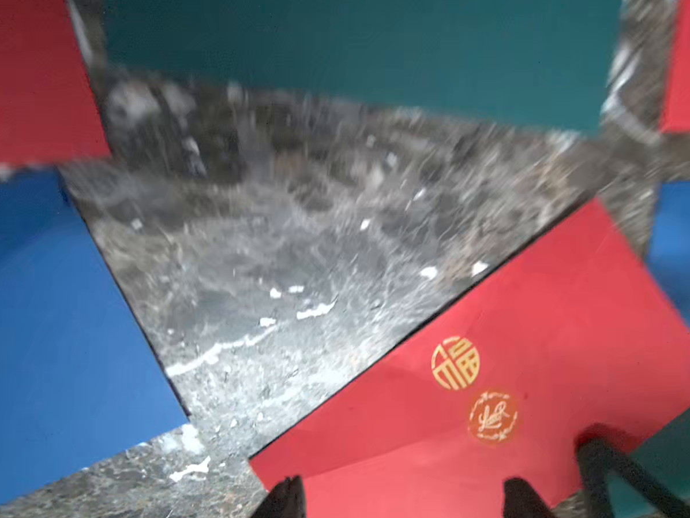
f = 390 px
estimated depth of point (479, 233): 191 mm
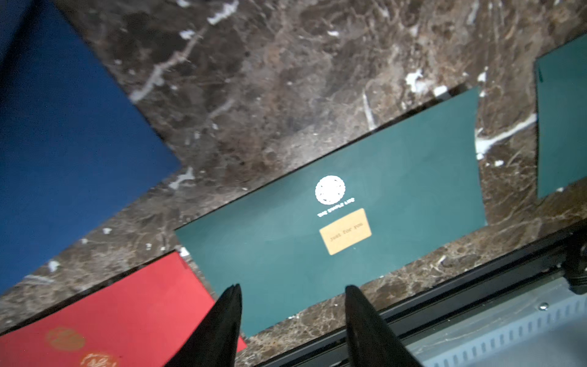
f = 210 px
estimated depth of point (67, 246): 135 mm
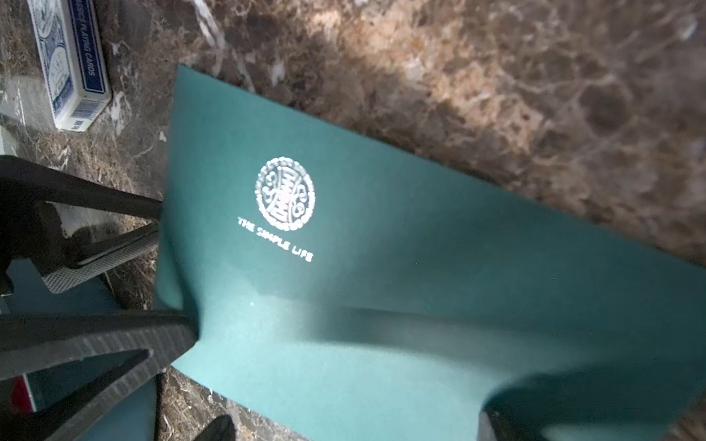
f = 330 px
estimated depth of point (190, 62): 169 mm
